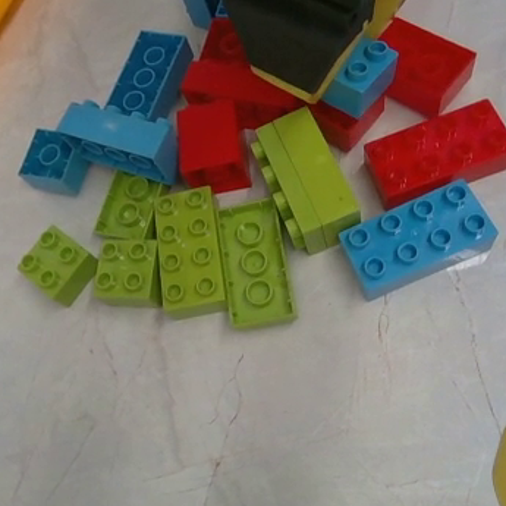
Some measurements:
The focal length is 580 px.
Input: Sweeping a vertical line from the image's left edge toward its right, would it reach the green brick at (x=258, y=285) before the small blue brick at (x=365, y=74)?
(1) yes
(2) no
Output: (1)
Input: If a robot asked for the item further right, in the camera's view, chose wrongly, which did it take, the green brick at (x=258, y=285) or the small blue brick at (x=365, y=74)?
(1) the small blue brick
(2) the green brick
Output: (2)
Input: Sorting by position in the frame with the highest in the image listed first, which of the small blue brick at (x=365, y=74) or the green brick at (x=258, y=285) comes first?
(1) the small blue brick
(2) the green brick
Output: (1)
